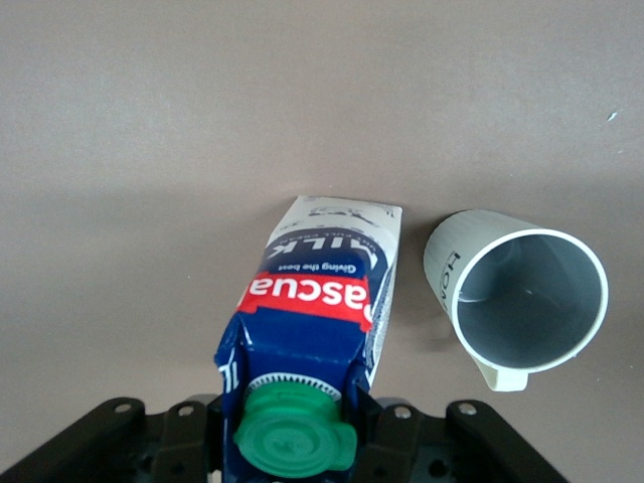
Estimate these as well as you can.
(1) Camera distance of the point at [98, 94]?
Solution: ~11.2 in
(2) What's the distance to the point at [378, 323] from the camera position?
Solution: ~6.2 in
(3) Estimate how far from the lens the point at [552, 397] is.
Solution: ~12.7 in
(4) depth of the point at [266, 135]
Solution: ~11.2 in
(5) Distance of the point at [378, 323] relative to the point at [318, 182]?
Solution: ~6.2 in
